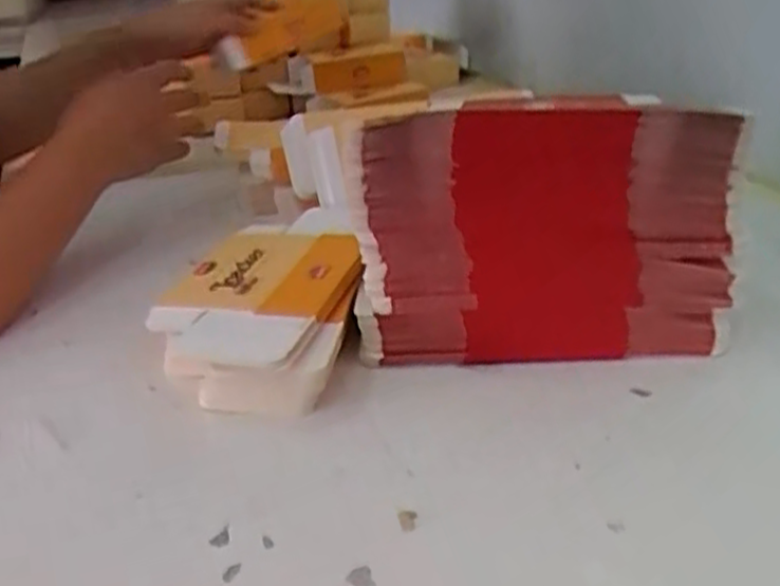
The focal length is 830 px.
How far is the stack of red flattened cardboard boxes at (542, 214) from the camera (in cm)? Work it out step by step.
Edges: (344, 181), (738, 171)
Real size ≈ 23.2 cm
Apparent size = sqrt((738 - 344)^2 + (181 - 171)^2) = 394 px
Depth = focal length * real size / apparent size = 830 * 23.2 / 394 = 48.9 cm
